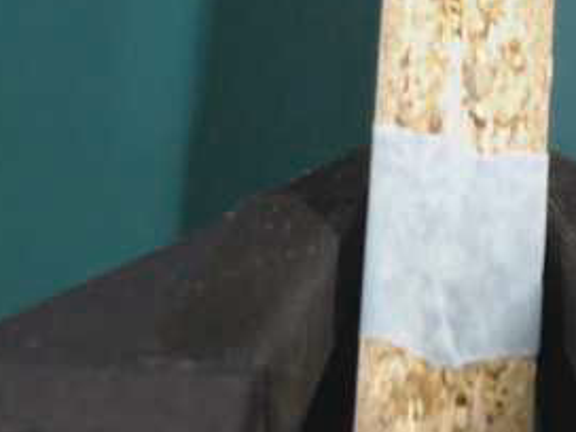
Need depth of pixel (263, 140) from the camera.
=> Pixel (263, 140) lies at roughly 17.5cm from the camera.
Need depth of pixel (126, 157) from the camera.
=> Pixel (126, 157) lies at roughly 18.3cm from the camera.
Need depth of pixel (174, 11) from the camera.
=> Pixel (174, 11) lies at roughly 18.3cm from the camera.
